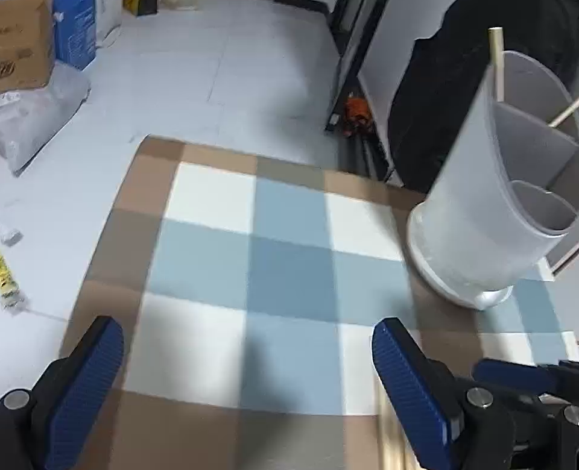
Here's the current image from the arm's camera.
- From where this photo was taken, how far away is pixel <337, 106> (cm)?
- 106.5 cm.
- whether pixel <105, 11> is farther from the viewer than pixel <178, 286>
(yes/no)
- Yes.
- Pixel <137, 87> — depth (cm)?
- 104.6 cm.
- Identify whichever of pixel <275, 207> and pixel <207, 303> lies farther from the camera.
- Pixel <275, 207>.
